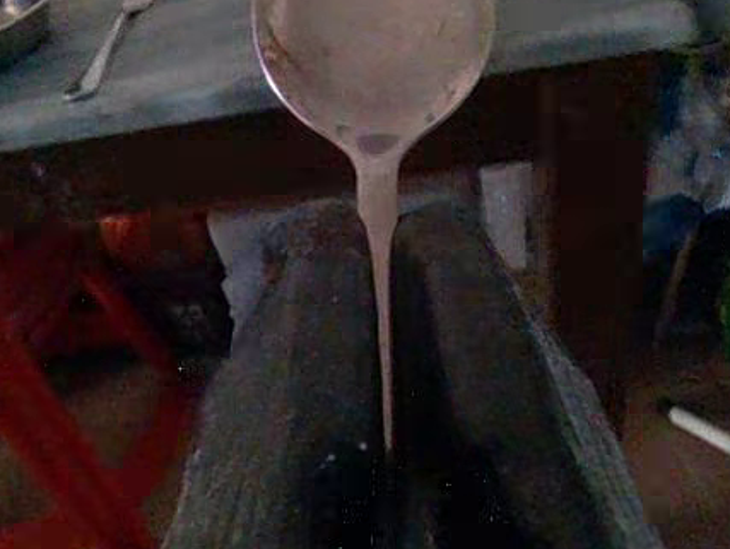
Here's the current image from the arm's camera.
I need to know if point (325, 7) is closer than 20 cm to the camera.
Yes

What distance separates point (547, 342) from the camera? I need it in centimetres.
The depth is 6.9 cm.

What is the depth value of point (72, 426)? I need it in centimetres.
Looks like 81.6 cm.

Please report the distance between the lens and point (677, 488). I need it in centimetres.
Its depth is about 89.2 cm.

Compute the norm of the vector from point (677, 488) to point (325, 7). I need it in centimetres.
My estimate is 93.0 cm.

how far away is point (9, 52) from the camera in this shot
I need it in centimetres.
Its depth is about 41.1 cm.

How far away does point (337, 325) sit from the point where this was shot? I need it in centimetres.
Looks like 6.7 cm.

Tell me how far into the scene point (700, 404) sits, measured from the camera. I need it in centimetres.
The camera is 95.9 cm from point (700, 404).

